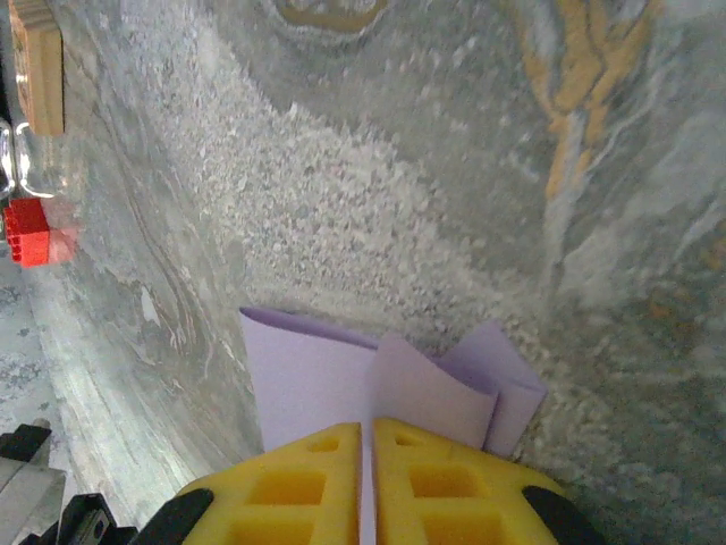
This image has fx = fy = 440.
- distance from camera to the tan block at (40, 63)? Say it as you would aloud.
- Twenty-one centimetres
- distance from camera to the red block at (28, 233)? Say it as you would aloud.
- Thirty-five centimetres
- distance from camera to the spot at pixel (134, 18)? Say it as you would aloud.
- Fourteen centimetres
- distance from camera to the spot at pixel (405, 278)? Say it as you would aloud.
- Eight centimetres
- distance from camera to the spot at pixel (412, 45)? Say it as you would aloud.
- Seven centimetres
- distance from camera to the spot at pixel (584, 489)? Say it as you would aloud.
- Six centimetres
